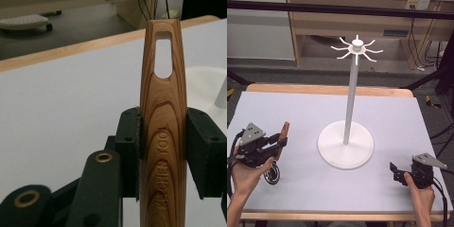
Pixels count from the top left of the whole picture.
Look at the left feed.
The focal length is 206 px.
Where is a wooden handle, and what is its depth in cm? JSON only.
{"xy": [163, 124], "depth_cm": 9.4}
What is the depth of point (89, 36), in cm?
180.0
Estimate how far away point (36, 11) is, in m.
1.28
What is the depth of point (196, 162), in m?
0.09
